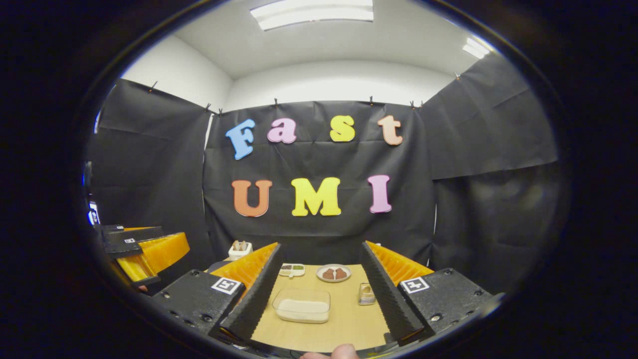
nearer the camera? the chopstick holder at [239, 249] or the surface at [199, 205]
The chopstick holder at [239, 249].
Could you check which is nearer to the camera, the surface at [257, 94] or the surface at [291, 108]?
The surface at [291, 108].
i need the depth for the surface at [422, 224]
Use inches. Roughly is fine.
Approximately 41 in.
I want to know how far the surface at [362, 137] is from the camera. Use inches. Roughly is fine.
Approximately 49 in.
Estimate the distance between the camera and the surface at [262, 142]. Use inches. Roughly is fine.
Approximately 47 in.
